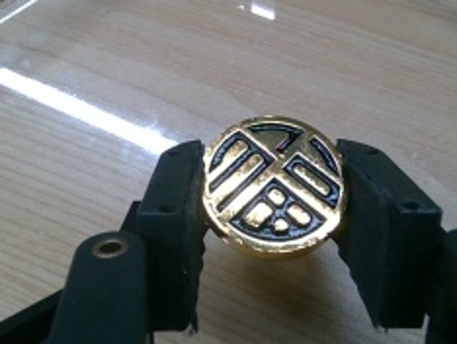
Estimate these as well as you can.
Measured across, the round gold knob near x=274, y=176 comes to 0.028 m.
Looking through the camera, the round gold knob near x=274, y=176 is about 0.084 m away.
